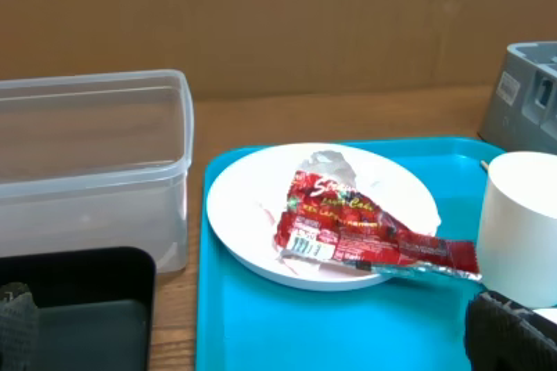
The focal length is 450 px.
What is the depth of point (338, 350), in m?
0.273
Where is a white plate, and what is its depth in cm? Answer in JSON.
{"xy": [247, 191], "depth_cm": 40.6}
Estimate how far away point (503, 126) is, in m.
0.472
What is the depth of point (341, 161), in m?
0.434
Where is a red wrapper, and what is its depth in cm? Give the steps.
Position in the image: (337, 229)
Endpoints: (287, 207), (478, 271)
Size in the image = √((478 − 287)² + (271 − 207)²) = 201 px
Physical size ≈ 12.8 cm
Depth = focal length × physical size / size in the image = 450 × 12.8 / 201 = 28.7 cm
